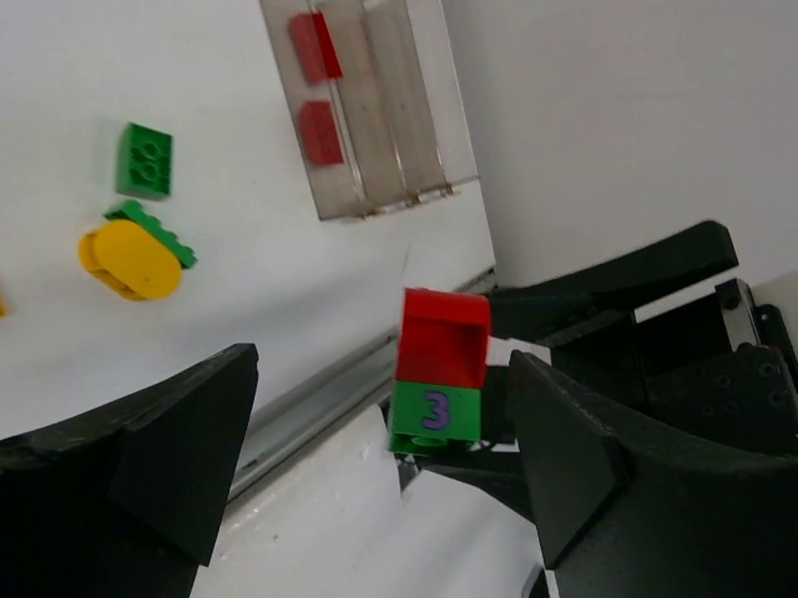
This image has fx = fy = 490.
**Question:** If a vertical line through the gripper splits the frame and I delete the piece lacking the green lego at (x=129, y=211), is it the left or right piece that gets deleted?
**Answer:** right

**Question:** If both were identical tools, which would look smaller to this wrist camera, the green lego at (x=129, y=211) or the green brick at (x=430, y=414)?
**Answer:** the green lego

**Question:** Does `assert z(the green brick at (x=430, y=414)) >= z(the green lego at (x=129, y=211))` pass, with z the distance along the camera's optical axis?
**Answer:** no

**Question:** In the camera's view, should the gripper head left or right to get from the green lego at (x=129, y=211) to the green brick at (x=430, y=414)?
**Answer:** right

